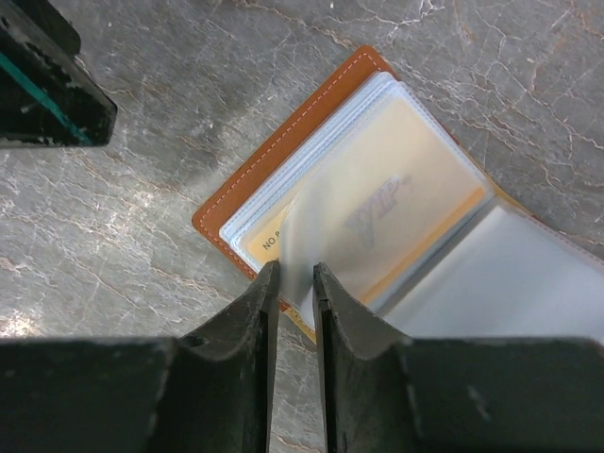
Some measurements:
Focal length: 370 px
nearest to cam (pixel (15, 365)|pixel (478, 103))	pixel (15, 365)
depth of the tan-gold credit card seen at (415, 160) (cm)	14.9
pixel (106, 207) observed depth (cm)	16.0
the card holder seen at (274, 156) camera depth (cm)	15.4
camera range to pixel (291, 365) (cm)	16.9
